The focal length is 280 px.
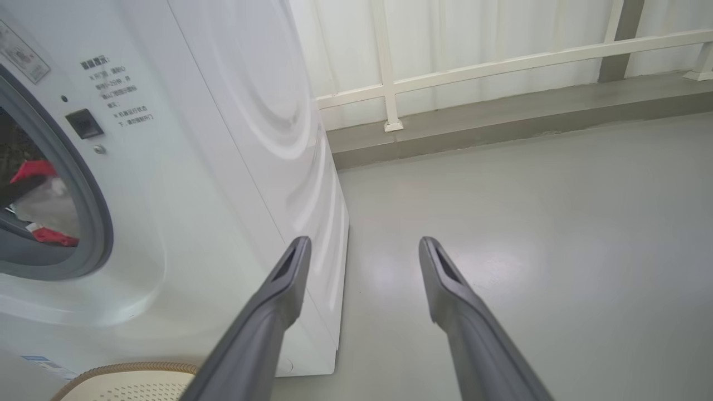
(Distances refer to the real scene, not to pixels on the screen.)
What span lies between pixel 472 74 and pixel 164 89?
1.152 meters

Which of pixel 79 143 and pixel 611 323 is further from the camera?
pixel 611 323

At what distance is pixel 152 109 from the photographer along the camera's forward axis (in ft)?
0.641

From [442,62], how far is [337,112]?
47.5cm

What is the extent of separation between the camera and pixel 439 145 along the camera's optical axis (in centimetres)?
106.0

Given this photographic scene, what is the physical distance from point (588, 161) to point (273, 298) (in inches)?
42.33

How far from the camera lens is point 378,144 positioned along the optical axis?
108.0 centimetres

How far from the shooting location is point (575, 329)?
1.526 feet

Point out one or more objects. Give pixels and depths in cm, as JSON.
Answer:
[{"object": "white railing", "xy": [503, 66], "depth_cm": 103.0}]

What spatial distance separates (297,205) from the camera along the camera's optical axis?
0.410m

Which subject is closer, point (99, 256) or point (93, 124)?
point (93, 124)

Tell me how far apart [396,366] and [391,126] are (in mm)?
939

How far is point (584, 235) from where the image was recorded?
61.4 centimetres

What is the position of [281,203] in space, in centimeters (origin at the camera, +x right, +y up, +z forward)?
(-9.6, 2.6, 35.6)

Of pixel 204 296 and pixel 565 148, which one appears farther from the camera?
pixel 565 148

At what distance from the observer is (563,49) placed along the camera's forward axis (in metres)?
1.027

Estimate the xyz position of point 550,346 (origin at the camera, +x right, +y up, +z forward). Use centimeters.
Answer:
(33.2, -21.0, 45.5)

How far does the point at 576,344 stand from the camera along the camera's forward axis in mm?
447
